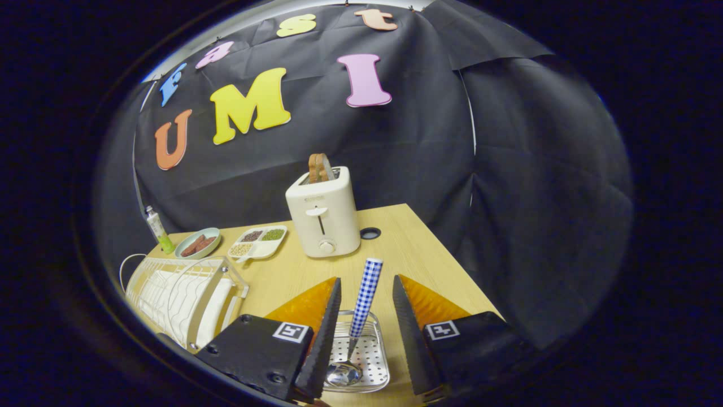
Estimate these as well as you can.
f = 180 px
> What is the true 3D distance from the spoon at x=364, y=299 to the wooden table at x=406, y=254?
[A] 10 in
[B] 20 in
A
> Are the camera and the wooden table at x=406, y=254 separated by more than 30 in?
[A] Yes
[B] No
B
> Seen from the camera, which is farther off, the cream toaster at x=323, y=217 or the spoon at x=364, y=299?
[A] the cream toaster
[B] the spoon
A
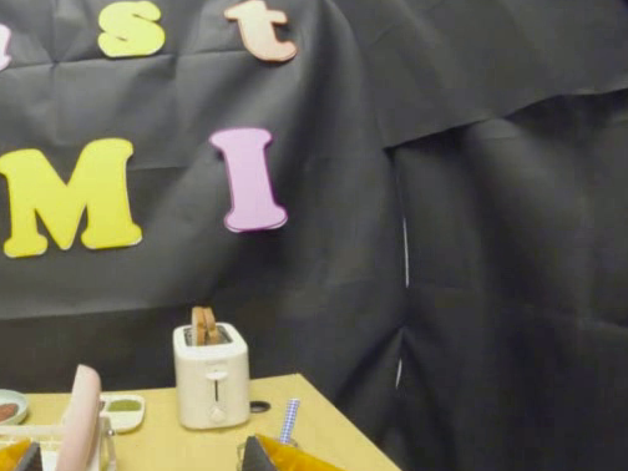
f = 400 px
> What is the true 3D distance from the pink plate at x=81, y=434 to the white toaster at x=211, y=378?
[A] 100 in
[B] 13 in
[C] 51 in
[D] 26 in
B
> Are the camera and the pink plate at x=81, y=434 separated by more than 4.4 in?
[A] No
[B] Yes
B
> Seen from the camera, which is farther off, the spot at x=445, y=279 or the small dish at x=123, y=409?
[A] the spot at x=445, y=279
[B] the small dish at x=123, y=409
A
